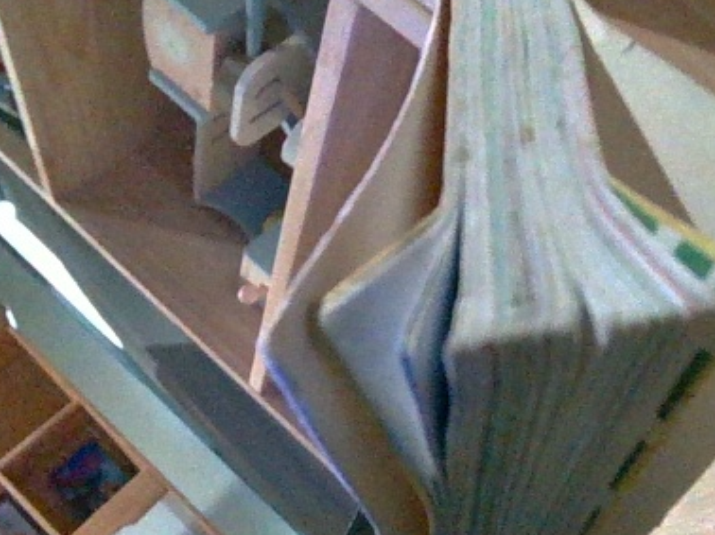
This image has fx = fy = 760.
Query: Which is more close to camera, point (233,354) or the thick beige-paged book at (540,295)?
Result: The thick beige-paged book at (540,295)
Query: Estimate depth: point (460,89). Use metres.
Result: 0.070 m
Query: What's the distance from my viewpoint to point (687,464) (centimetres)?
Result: 6.3 cm
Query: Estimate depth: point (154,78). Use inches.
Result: 24.9 in
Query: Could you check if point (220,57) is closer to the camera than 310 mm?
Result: No
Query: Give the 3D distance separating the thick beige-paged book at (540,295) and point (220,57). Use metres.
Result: 0.542 m
